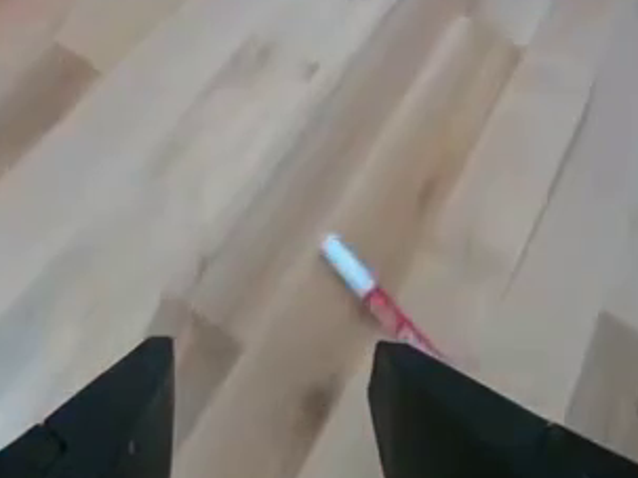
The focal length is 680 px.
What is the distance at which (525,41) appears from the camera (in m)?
0.431

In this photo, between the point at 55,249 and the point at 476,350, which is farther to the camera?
the point at 476,350

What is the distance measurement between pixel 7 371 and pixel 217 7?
0.754 ft

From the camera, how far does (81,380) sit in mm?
254

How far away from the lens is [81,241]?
11.13 inches

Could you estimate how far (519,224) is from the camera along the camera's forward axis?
35.7 centimetres

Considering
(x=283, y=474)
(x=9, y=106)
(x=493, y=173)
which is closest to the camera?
(x=283, y=474)

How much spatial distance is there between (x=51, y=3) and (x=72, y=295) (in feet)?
0.558

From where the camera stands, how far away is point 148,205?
0.989ft

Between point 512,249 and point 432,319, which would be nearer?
point 432,319

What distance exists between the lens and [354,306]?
307mm

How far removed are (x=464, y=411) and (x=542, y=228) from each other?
29.4cm

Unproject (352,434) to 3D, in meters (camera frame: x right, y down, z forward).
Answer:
(0.013, 0.079, 0.277)

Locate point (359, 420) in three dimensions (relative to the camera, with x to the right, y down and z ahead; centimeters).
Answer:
(1.5, 7.4, 28.1)

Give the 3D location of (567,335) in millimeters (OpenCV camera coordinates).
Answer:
(112, 45, 332)

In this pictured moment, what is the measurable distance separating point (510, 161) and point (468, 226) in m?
0.054

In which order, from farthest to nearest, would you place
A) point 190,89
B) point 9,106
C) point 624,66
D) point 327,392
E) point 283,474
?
point 624,66 → point 190,89 → point 9,106 → point 327,392 → point 283,474

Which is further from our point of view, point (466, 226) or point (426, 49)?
point (426, 49)

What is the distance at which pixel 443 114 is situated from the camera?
38.2cm

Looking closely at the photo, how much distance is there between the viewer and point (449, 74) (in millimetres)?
398

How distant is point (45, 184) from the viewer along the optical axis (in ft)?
0.954

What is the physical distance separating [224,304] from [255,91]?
122 millimetres

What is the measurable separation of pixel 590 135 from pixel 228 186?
0.698ft
